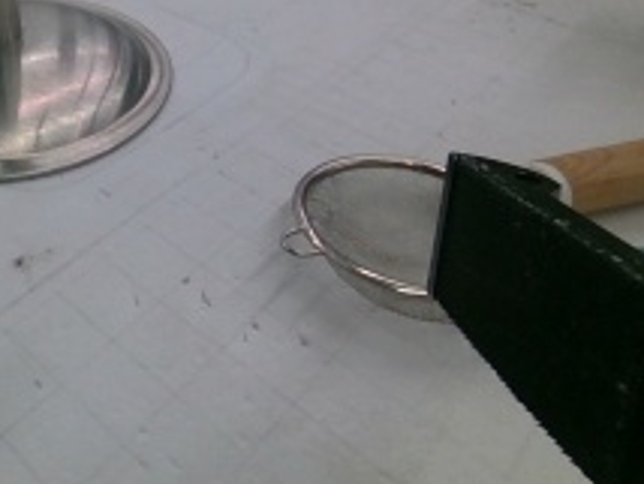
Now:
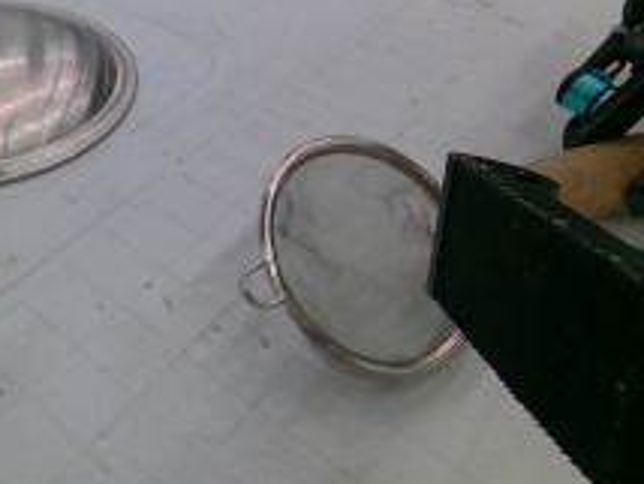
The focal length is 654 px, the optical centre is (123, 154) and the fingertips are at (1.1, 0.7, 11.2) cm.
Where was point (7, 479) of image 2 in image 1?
[45, 471]
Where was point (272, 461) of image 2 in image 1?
[313, 461]
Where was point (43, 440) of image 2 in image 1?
[81, 433]
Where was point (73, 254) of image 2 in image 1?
[109, 247]
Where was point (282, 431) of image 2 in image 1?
[323, 431]
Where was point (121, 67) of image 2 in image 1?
[156, 62]
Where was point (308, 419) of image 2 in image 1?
[350, 419]
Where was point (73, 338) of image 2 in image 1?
[110, 331]
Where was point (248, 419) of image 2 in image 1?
[288, 418]
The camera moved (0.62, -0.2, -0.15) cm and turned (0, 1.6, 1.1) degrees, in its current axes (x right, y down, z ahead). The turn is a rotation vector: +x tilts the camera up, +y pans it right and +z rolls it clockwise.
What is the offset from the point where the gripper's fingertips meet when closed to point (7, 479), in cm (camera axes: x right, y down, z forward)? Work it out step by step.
Match in image 1: (45, 471)
Lens distortion: small
Corrected for the turn = (45, 471) rotated by (0, -1.6, -1.1) degrees = (33, 474)
Parallax in x = 33 - 7 = 26 px
Pixels from centre = 33 - 123 = -90 px
Depth = (focal length * move right - pixels from centre * move ahead) / parallax = (654 * 0.62 - (-90) * (-0.15)) / 26 = (405.48 - 13.5) / 26 = 391.98 / 26 = 15.1 cm
Right of the camera = (x - centre x) * depth / focal length = (7 - 123) * 15.1 / 654 = -2.7 cm
Down from the camera = (y - centre y) * depth / focal length = (479 - 154) * 15.1 / 654 = 7.5 cm
From the fingertips = (right, down, depth) - fingertips = (-2.7, 7.5, 15.1) - (1.1, 0.7, 11.2) = (-3.8, 6.8, 3.9) cm
Between the fingers? no
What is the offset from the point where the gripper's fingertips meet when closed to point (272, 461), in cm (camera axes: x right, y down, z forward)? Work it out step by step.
Match in image 1: (313, 461)
Lens distortion: small
Corrected for the turn = (313, 461) rotated by (0, -1.6, -1.1) degrees = (299, 455)
Parallax in x = 299 - 272 = 27 px
Pixels from centre = 299 - 123 = 176 px
Depth = (focal length * move right - pixels from centre * move ahead) / parallax = (654 * 0.62 - 176 * (-0.15)) / 27 = (405.48 - (-26.4)) / 27 = 431.88 / 27 = 16.0 cm
Right of the camera = (x - centre x) * depth / focal length = (272 - 123) * 16.0 / 654 = 3.6 cm
Down from the camera = (y - centre y) * depth / focal length = (461 - 154) * 16.0 / 654 = 7.5 cm
From the fingertips = (right, down, depth) - fingertips = (3.6, 7.5, 16.0) - (1.1, 0.7, 11.2) = (2.5, 6.8, 4.8) cm
Between the fingers? no
